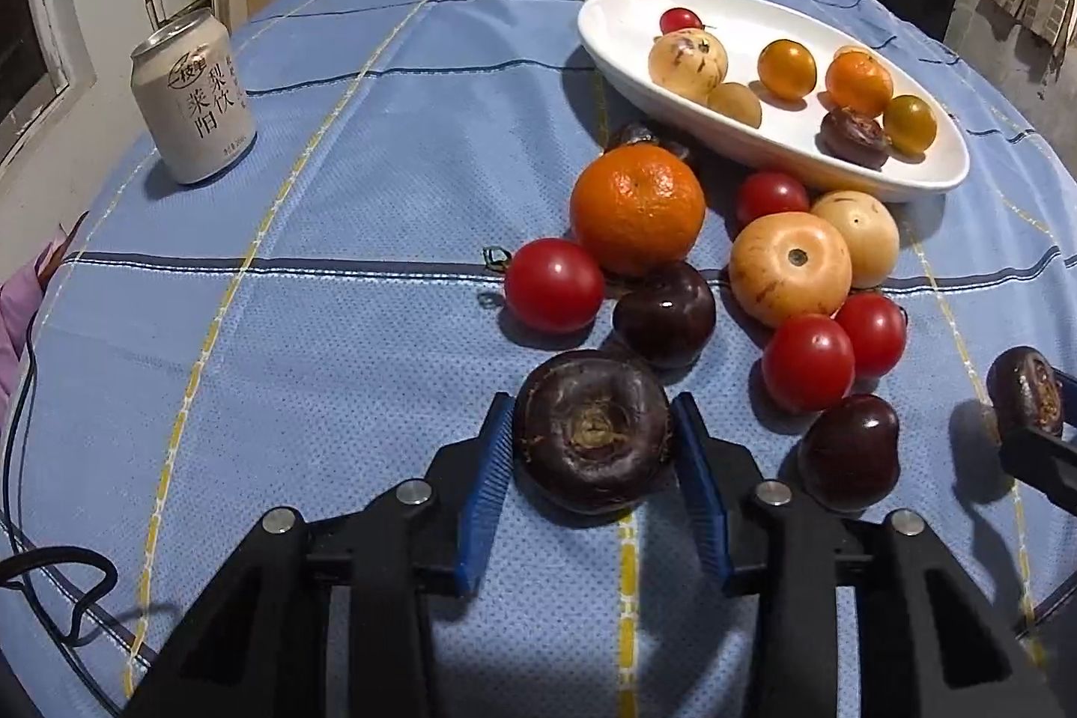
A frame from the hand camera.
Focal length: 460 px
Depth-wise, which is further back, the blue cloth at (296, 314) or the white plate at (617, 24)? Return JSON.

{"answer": "white plate"}

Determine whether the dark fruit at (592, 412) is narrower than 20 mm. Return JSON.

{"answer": false}

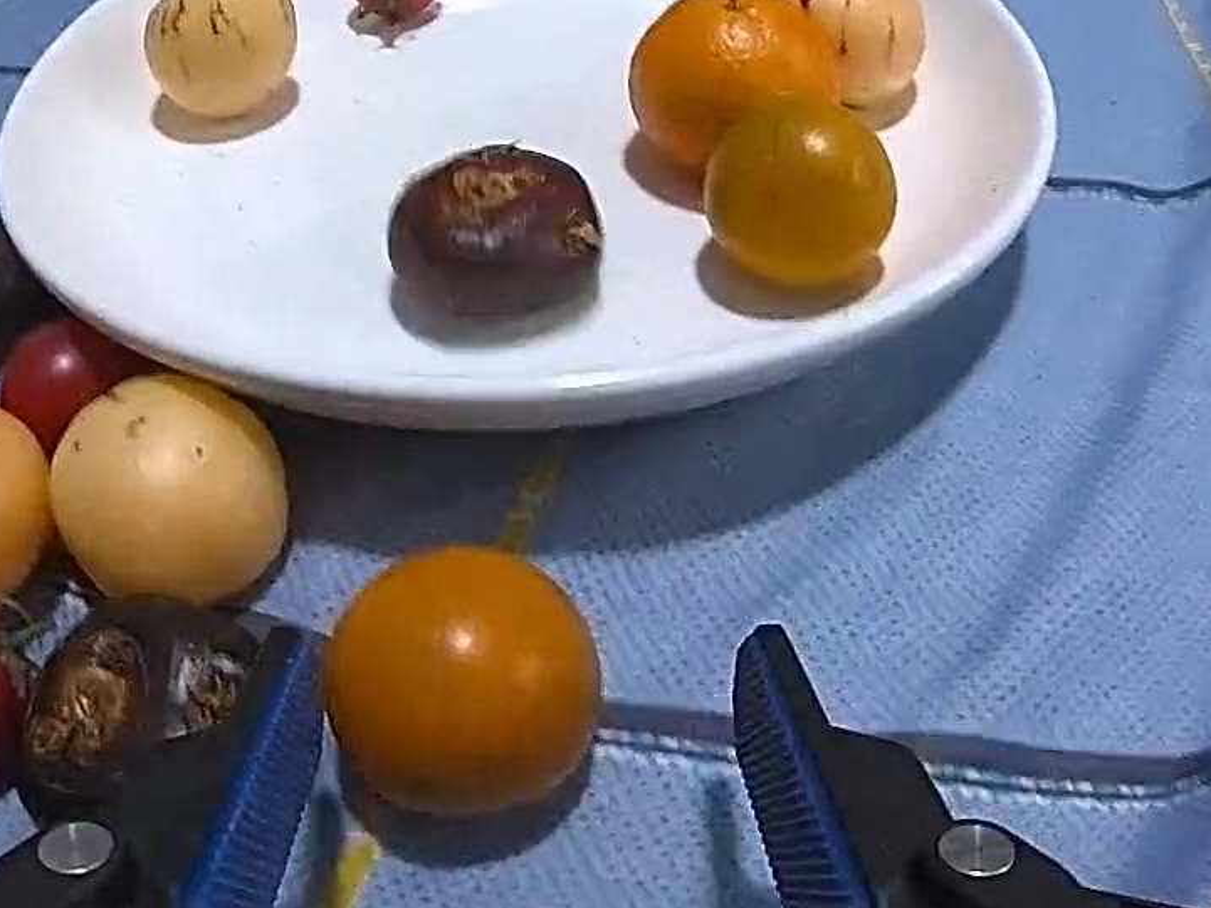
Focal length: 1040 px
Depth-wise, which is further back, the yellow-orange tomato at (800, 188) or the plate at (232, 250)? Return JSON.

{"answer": "plate"}

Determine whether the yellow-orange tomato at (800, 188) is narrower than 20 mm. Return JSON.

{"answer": false}

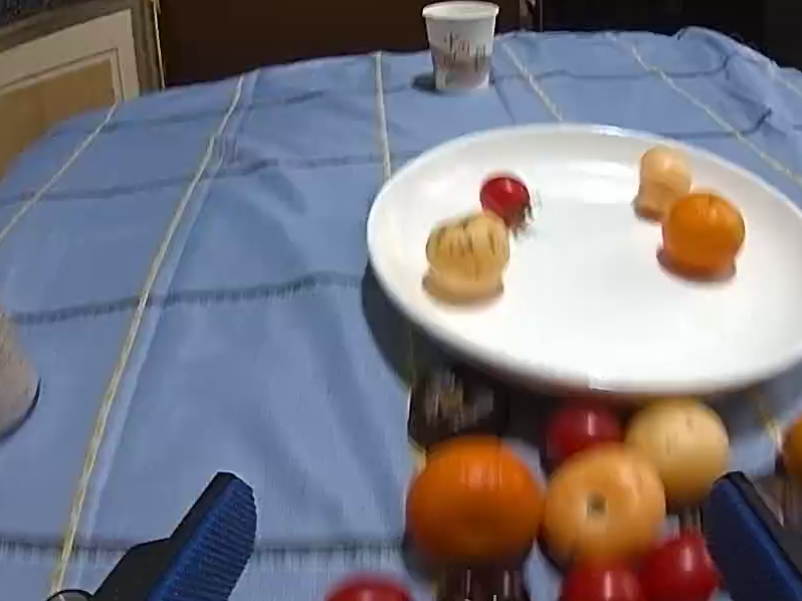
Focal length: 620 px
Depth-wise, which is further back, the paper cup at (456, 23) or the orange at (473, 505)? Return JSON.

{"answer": "paper cup"}

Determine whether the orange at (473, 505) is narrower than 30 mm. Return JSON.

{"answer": false}

